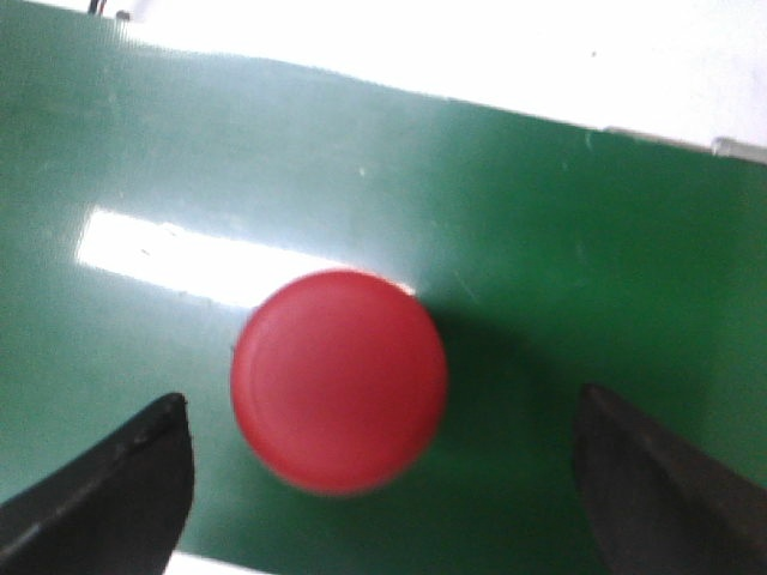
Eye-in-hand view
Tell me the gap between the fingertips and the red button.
1.8 cm in a straight line.
